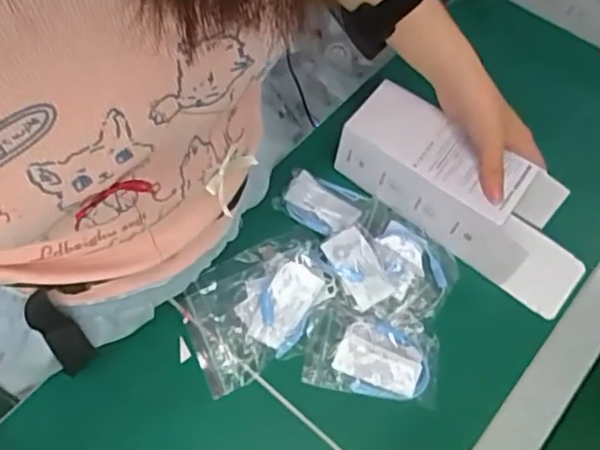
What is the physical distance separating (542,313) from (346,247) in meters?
0.186

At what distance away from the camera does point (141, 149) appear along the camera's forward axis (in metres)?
0.252

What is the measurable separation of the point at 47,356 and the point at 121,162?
0.237 meters

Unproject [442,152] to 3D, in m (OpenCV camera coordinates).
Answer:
(0.125, -0.064, 0.543)

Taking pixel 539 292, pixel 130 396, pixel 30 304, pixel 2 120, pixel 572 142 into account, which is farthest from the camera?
pixel 572 142

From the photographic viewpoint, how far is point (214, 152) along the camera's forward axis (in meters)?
0.357

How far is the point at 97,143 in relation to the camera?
0.234 m

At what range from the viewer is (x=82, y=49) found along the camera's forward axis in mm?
201

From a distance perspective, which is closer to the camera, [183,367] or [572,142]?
[183,367]

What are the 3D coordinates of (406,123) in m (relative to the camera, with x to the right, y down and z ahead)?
(0.096, -0.092, 0.558)

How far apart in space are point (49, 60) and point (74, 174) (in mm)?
52

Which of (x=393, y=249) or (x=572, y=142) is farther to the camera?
(x=572, y=142)

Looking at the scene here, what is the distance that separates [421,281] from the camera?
0.553 m

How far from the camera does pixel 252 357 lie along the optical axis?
0.516 meters

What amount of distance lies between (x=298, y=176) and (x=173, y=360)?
0.201m

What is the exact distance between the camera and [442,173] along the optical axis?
0.531 meters

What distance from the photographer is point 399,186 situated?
554 mm

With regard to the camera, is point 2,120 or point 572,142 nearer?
point 2,120

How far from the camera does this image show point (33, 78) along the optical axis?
0.650 ft

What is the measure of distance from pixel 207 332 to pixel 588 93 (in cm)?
49.9

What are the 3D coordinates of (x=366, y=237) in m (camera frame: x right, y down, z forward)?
(0.060, 0.012, 0.553)

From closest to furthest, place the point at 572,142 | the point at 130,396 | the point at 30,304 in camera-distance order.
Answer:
1. the point at 30,304
2. the point at 130,396
3. the point at 572,142

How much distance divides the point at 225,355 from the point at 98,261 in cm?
19.3
